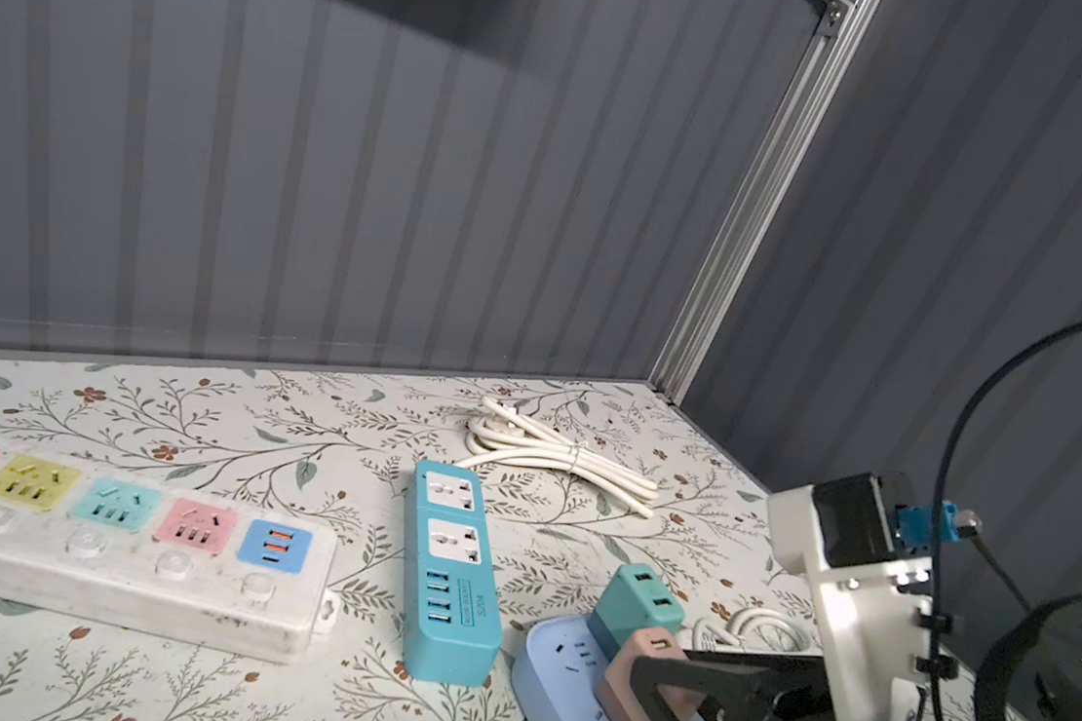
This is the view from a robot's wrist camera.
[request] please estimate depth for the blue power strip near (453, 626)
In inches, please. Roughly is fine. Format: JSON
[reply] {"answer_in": 14}
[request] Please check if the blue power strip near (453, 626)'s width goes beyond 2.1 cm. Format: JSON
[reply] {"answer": true}
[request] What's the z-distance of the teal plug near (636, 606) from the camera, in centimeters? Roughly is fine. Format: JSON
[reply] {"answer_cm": 36}
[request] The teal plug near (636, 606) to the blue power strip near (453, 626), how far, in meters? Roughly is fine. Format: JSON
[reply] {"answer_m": 0.10}
